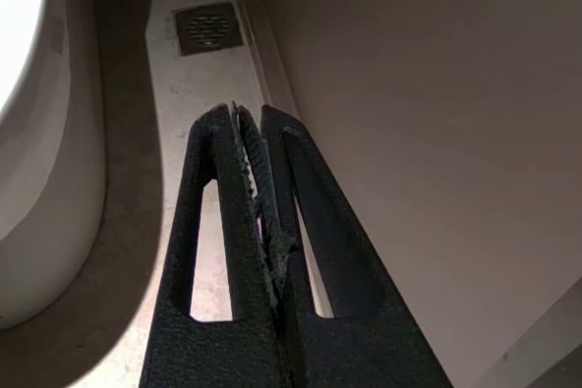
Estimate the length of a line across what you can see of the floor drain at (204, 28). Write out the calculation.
Real span ≈ 10.0 cm
Opposite edges: (177, 33), (237, 22)
Span in the image = √((237 - 177)² + (33 - 22)²) = 61 px
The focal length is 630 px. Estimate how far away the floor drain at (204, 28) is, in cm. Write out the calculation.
Depth = focal length · real span / span in the image = 630 · 10.0 / 61 = 103.3 cm
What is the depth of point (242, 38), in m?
1.021
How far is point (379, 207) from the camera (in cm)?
49.3
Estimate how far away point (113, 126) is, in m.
0.945
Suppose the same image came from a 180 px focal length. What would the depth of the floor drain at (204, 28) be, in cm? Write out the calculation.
Depth = focal length · real span / span in the image = 180 · 10.0 / 61 = 29.5 cm
